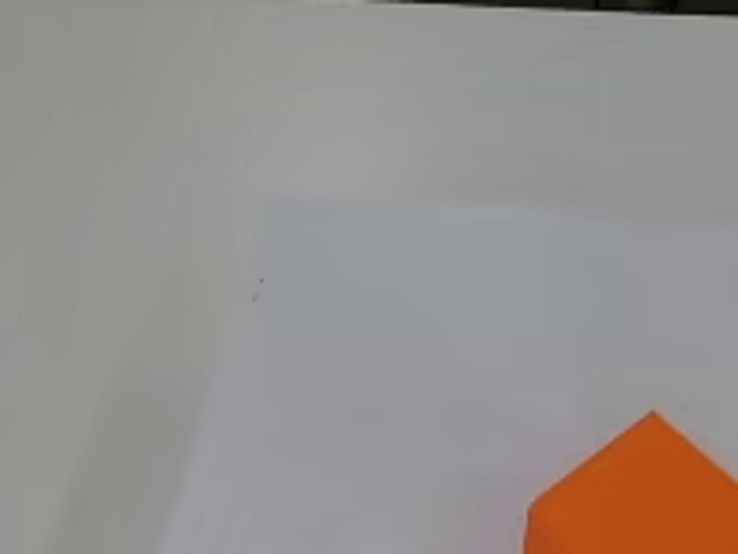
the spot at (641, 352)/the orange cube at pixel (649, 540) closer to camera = the orange cube at pixel (649, 540)
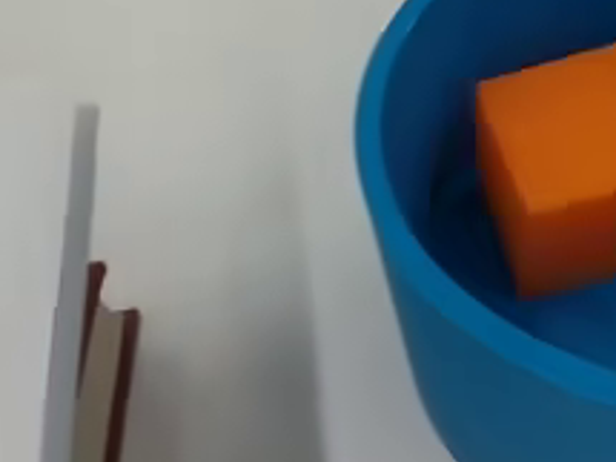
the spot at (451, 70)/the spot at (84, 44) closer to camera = the spot at (451, 70)
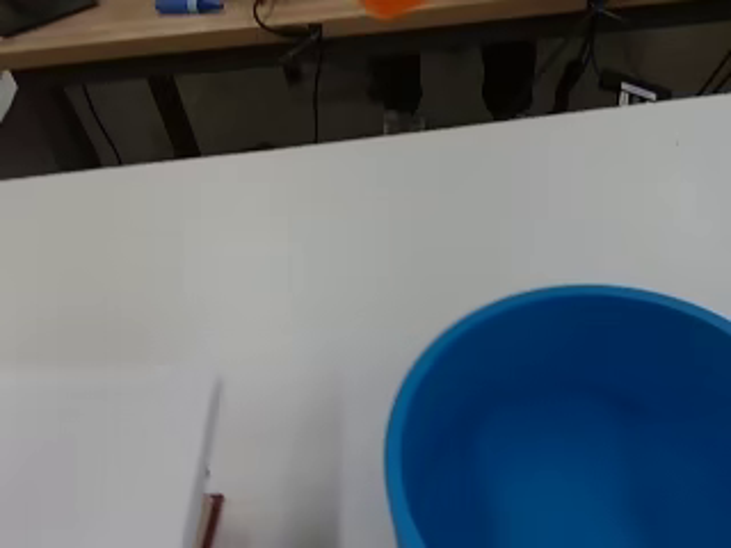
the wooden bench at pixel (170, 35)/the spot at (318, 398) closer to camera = the spot at (318, 398)
